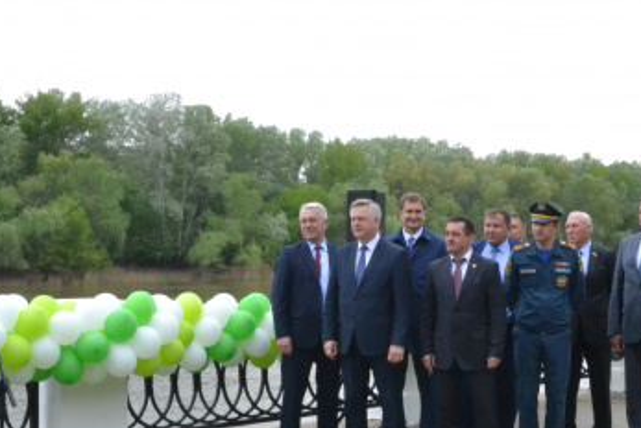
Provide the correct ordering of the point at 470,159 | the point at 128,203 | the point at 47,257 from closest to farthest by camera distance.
the point at 47,257 → the point at 128,203 → the point at 470,159

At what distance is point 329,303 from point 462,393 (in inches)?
42.9

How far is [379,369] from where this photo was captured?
7.04m

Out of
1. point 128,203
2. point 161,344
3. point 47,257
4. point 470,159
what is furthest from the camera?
point 470,159

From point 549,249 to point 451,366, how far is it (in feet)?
3.82

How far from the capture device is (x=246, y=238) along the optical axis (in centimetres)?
5647

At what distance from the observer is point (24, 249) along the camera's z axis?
49.6 m

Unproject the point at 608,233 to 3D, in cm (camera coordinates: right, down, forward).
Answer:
(1687, 113, 6124)

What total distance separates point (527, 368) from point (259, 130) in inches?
2564

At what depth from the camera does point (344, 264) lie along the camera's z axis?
7146 millimetres

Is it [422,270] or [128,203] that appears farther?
[128,203]

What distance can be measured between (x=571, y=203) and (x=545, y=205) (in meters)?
60.4

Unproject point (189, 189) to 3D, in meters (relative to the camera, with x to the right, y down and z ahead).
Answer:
(-7.23, -1.36, 58.66)

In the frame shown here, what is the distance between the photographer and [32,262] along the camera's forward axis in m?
49.6

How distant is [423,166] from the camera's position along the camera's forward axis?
65.0m

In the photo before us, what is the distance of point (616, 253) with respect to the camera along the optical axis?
8.11 metres

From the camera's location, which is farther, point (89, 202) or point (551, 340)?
point (89, 202)

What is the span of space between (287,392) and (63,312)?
5.45 ft

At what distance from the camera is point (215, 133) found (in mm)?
59527

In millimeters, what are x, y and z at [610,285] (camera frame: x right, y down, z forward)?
(2256, 552, 8118)

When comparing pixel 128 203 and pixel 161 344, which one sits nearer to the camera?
pixel 161 344

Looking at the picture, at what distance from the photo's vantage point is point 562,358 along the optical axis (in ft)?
23.3

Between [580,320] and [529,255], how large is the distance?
112 cm
